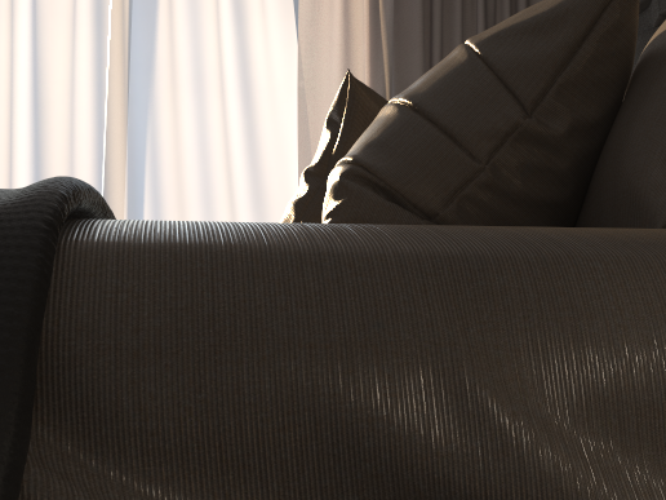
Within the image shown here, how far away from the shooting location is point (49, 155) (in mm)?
4017

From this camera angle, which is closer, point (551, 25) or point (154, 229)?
point (154, 229)

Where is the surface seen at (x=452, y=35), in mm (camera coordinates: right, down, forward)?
(465, -843, 4472)

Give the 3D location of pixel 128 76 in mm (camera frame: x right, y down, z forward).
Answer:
(-689, -601, 4190)

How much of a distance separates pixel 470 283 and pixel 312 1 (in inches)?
144

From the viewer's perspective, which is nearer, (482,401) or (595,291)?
(482,401)

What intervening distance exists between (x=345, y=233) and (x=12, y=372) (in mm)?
272

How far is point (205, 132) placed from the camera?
4.19 meters

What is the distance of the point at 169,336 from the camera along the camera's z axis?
755mm

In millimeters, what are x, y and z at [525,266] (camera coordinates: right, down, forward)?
(138, 12, 817)

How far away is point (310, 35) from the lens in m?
4.32

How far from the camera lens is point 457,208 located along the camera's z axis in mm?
1457

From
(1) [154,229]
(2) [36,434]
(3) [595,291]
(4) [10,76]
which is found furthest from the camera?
(4) [10,76]

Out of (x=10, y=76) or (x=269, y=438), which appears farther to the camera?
(x=10, y=76)

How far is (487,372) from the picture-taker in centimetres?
75

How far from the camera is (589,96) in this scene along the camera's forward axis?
145cm

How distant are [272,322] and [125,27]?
142 inches

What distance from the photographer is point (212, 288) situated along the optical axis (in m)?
0.78

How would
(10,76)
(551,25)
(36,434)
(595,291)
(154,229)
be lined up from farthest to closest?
(10,76)
(551,25)
(154,229)
(595,291)
(36,434)

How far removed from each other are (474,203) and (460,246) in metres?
0.63

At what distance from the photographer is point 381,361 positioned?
75 centimetres

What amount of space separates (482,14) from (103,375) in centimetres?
391

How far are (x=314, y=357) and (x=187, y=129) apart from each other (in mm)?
3532
